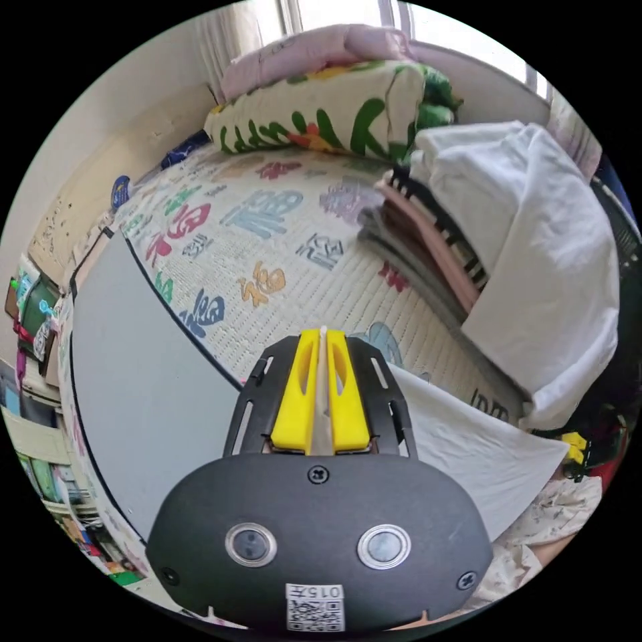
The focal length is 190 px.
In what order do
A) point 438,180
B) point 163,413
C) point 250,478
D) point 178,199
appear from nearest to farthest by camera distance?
point 250,478, point 438,180, point 163,413, point 178,199

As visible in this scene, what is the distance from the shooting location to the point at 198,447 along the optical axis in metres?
0.211

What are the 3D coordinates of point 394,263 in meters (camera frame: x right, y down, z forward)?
(0.121, -0.110, 0.294)

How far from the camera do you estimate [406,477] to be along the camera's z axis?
43mm

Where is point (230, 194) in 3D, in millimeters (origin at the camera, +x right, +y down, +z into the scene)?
(-281, -404, 440)

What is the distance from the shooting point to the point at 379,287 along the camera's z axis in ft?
0.948

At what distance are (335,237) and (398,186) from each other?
14.8 cm

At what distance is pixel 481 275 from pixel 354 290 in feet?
0.627

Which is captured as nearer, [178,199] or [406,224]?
[406,224]

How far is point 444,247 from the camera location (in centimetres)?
21.0

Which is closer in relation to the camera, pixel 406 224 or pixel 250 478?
pixel 250 478

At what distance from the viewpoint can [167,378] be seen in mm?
251

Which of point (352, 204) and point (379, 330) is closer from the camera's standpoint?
point (379, 330)

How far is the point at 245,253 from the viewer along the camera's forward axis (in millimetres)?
336

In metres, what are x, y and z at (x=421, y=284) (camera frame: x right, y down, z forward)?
(0.153, -0.069, 0.267)

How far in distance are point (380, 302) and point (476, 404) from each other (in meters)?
0.220

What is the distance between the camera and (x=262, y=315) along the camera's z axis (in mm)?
286

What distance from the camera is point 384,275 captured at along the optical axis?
0.296 metres

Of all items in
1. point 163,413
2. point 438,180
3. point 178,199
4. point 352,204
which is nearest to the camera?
point 438,180

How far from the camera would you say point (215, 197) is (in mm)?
447

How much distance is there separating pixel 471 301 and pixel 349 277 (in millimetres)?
188

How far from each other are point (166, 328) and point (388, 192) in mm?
450

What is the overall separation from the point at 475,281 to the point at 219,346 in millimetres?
391
